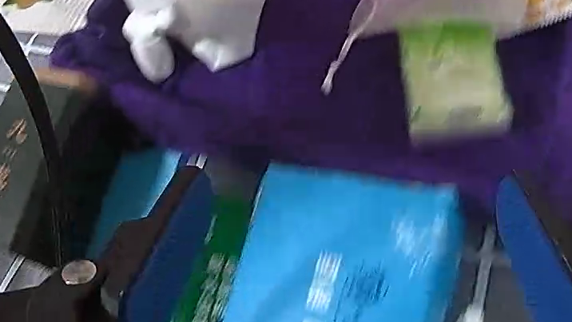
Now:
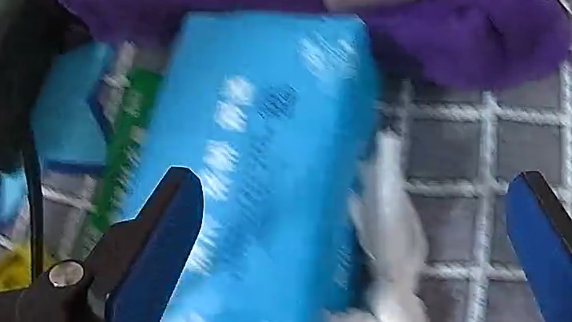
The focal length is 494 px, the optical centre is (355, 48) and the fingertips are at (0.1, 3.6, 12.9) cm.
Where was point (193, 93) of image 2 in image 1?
[282, 255]
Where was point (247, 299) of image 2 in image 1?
out of view
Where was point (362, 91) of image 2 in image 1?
[448, 262]
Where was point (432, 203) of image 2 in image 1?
out of view
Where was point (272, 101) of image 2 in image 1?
[363, 285]
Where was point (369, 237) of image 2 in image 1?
out of view
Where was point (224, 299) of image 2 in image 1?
out of view
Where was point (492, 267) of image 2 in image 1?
out of view
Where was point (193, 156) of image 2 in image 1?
out of view
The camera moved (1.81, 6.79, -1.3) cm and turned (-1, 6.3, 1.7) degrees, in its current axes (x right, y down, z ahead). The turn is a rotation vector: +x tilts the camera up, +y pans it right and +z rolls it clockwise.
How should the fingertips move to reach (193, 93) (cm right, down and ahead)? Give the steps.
Same point in image 1: (282, 255)
Lens distortion: too large to triangulate
Depth ≈ 20.1 cm
Right of the camera ≈ -6.9 cm
Down from the camera ≈ 1.9 cm
Offset = (right, down, depth) − fingertips = (-6.9, 1.9, 20.1) − (0.1, 3.6, 12.9) = (-7.0, -1.7, 7.2) cm
Between the fingers? no
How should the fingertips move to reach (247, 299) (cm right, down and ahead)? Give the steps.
Same point in image 1: out of view, so can't triangulate
Depth ≈ 14.8 cm
Right of the camera ≈ -3.6 cm
Down from the camera ≈ 8.4 cm
Offset = (right, down, depth) − fingertips = (-3.6, 8.4, 14.8) − (0.1, 3.6, 12.9) = (-3.7, 4.8, 1.9) cm
Between the fingers? no
